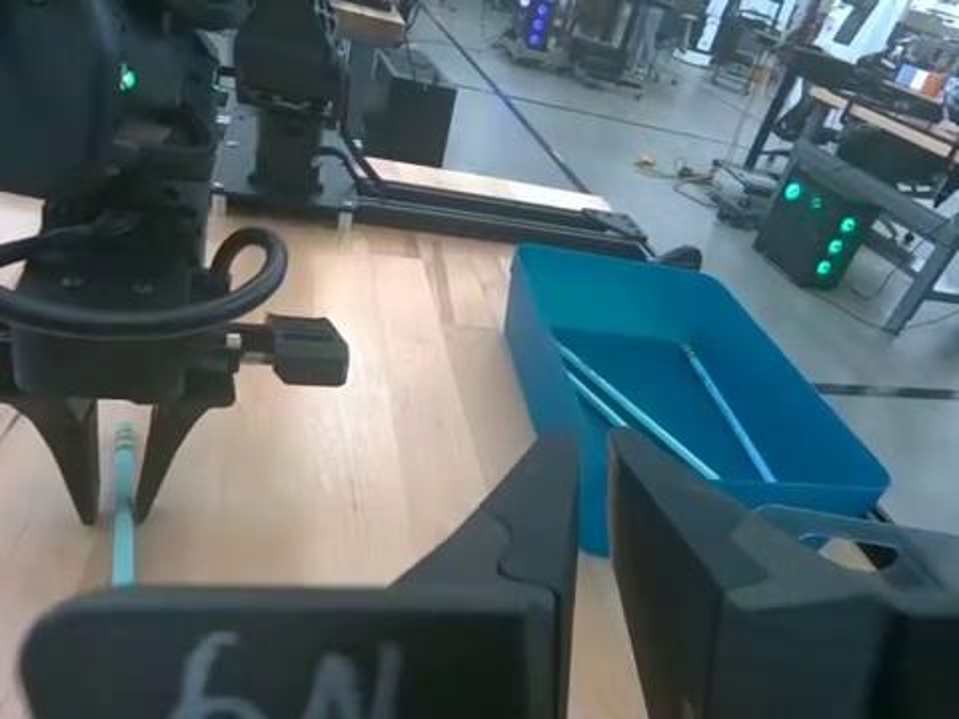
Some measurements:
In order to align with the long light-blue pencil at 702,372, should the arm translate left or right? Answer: right
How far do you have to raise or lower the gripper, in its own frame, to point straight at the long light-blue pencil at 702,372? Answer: down: 147 millimeters
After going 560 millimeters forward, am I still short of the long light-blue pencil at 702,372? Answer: no
